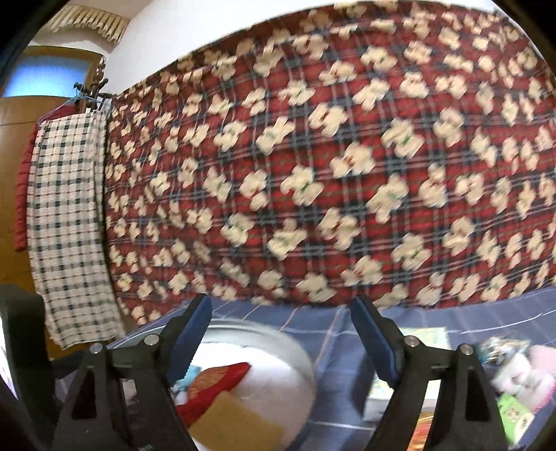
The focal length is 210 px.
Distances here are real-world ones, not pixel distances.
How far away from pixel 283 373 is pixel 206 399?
0.111 meters

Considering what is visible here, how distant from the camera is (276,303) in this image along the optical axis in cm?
47.4

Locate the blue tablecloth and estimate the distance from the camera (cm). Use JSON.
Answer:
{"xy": [330, 333], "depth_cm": 34.0}

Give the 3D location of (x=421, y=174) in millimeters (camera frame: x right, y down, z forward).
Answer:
(249, -114, 305)

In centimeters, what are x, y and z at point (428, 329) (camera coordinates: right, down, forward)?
(19.7, 12.0, 21.6)

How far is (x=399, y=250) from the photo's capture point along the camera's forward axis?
349 millimetres

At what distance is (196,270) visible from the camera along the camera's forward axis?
561 mm

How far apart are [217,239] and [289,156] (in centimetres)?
24.1

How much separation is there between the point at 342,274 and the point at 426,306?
0.207 meters

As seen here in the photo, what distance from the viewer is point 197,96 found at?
0.450 meters

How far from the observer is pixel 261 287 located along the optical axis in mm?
476

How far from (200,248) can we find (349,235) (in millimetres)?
358

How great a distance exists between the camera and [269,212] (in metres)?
0.413

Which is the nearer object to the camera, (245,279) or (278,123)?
(278,123)

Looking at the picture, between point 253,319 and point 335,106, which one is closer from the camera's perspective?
point 335,106

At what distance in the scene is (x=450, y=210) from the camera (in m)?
0.300

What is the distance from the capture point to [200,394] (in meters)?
0.166

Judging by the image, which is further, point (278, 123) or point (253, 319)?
point (253, 319)

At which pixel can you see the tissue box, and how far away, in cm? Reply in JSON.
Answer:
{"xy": [378, 399], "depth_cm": 14.1}
